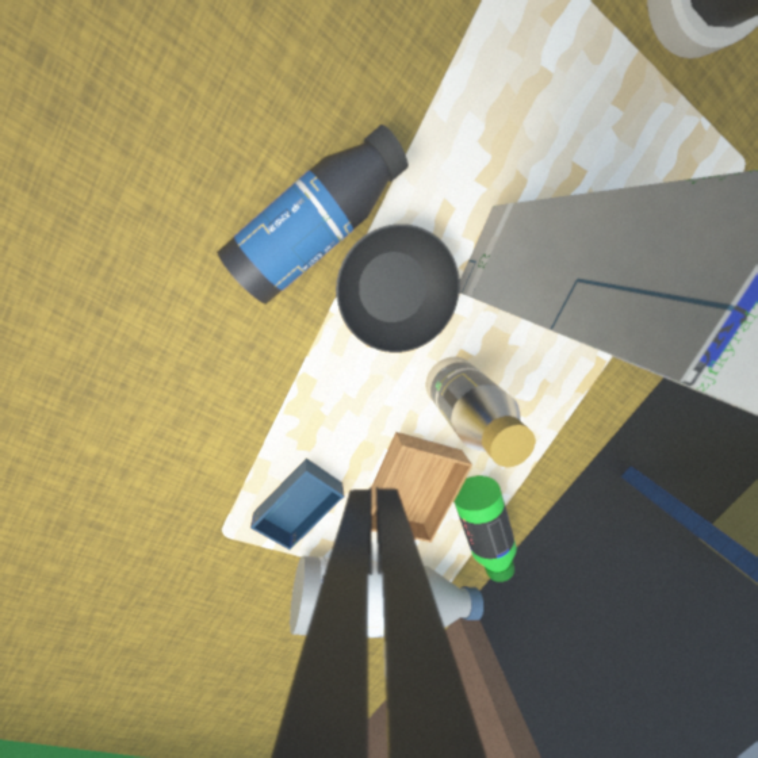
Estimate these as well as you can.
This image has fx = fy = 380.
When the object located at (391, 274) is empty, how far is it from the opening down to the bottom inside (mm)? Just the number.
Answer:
22
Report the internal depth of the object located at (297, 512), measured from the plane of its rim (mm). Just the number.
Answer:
19
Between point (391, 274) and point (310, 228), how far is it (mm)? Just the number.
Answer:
78
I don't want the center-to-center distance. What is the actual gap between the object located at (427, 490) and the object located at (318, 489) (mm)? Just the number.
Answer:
27
